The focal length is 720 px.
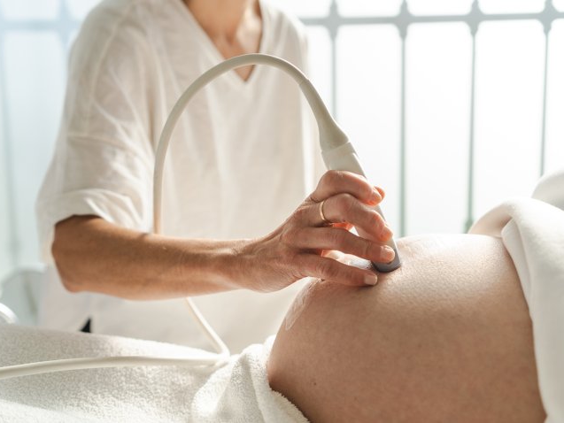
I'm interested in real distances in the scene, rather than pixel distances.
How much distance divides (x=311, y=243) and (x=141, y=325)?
628 millimetres

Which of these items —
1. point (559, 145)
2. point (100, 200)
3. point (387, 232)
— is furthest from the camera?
point (559, 145)

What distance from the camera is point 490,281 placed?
2.36 feet

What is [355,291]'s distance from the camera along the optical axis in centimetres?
76

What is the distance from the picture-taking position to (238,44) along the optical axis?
4.54ft

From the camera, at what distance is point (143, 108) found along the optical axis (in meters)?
1.24

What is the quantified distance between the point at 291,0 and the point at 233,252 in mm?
1157

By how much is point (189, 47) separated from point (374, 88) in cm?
70

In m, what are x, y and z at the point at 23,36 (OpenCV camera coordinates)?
(-0.72, -0.49, 2.03)

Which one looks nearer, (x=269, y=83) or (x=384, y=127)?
(x=269, y=83)

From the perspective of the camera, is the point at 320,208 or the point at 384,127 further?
the point at 384,127

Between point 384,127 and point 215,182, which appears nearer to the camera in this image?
point 215,182

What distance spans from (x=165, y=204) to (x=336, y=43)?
740 mm

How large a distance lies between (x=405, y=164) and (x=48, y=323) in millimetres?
926

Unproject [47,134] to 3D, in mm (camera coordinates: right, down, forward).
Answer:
(-672, -219, 2087)

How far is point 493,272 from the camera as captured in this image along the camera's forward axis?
74 centimetres

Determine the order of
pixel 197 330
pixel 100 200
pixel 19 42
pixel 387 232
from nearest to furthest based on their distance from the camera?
pixel 387 232, pixel 100 200, pixel 197 330, pixel 19 42

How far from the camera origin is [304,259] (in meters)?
0.78

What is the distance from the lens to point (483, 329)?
26.2 inches

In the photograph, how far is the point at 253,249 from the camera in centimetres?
88

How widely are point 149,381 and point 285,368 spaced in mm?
176

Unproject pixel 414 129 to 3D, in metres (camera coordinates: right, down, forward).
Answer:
(0.34, -0.21, 1.84)

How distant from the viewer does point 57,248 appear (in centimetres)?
110
